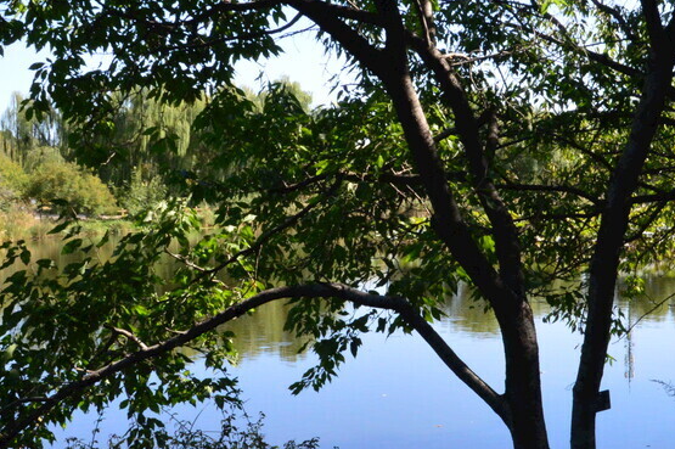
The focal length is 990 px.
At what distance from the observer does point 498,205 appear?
597 centimetres

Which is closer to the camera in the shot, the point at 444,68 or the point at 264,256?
the point at 444,68

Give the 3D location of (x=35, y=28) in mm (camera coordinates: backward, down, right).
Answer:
(-6226, -1182, -1816)

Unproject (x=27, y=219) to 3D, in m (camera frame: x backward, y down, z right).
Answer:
(-40.23, -0.16, -12.15)

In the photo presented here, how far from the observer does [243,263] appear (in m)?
7.10

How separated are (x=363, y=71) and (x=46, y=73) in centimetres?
213

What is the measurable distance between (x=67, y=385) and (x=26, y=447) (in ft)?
1.39

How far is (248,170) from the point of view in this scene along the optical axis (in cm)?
703

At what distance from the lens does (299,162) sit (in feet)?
22.9

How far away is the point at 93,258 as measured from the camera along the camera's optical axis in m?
7.07

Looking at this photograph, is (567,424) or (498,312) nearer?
(498,312)

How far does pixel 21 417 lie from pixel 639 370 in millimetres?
10341

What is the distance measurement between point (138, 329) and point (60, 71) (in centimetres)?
168

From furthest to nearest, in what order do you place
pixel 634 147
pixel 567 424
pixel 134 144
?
pixel 567 424
pixel 134 144
pixel 634 147

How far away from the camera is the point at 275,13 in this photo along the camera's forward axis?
265 inches

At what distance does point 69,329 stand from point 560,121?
338 cm

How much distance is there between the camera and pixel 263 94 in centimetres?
735

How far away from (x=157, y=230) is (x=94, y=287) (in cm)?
57

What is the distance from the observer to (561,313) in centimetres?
799

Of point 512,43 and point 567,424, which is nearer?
point 512,43

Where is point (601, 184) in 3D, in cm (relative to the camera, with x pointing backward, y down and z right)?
(-763, -32, 207)

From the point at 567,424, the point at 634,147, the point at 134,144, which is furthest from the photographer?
the point at 567,424

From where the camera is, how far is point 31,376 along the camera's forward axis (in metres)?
5.85
